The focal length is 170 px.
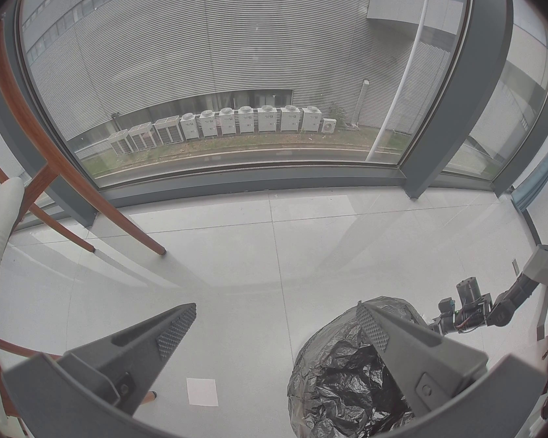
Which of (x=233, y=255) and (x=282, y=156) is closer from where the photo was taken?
(x=233, y=255)

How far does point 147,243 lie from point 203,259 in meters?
0.161

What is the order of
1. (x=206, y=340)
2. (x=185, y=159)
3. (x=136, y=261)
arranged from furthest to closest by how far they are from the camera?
(x=185, y=159)
(x=136, y=261)
(x=206, y=340)

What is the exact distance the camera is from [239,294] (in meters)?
0.419

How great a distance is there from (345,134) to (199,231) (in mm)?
596

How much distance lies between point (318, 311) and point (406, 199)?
62.8 centimetres

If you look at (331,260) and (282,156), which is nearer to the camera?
(331,260)

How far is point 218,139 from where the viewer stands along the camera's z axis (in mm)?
499

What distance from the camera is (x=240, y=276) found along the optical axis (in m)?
0.445

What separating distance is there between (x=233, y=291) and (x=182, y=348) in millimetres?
206

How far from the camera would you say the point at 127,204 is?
0.542 metres

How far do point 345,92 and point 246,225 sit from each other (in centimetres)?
51.4

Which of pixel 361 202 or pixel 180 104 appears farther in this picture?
pixel 361 202

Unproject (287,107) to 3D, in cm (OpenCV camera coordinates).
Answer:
(4.0, -32.7, 44.7)

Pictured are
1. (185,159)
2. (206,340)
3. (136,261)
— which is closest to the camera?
(206,340)

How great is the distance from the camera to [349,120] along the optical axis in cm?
49.6

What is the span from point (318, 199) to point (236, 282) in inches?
15.58

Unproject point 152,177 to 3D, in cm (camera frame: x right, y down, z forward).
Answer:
(-46.4, -16.3, 55.4)

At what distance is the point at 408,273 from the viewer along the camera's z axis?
459mm

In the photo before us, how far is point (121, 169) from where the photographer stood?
49.4 centimetres

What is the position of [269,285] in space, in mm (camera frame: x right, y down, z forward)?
(-12, 178, 437)

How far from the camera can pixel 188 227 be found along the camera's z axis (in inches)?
20.45

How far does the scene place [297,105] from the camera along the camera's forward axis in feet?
1.456
